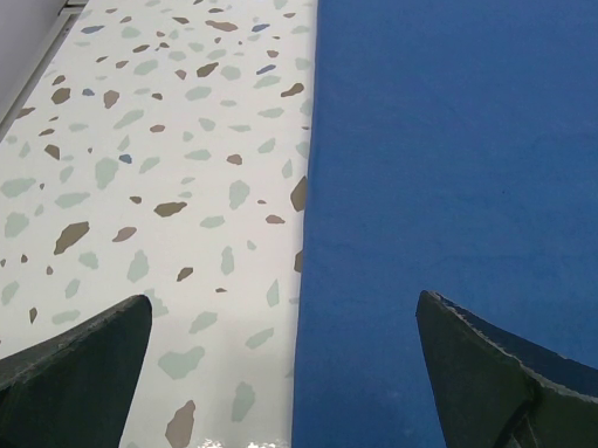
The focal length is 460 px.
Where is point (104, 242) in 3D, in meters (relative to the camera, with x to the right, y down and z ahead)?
(-0.111, 0.011, 0.262)

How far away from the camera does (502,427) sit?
3.43 inches

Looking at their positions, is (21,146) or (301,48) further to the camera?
(301,48)

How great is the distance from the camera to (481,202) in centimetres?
25.2

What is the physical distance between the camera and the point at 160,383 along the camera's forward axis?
21.2 centimetres

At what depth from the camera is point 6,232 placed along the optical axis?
0.273 m

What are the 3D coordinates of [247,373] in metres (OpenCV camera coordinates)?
(-0.024, 0.069, 0.211)

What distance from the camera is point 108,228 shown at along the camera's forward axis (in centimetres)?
26.8

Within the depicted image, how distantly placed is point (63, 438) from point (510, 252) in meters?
0.212

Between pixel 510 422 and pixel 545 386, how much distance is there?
14mm

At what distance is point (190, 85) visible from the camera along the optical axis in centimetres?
34.1

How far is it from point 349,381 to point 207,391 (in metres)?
0.065

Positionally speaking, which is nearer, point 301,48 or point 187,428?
point 187,428

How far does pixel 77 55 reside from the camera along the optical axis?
37.6 cm

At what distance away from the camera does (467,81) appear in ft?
1.022

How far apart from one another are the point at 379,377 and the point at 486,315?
0.196 feet

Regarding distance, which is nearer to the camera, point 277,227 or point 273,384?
point 273,384

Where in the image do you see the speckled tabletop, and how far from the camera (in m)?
[151, 154], 0.301 m
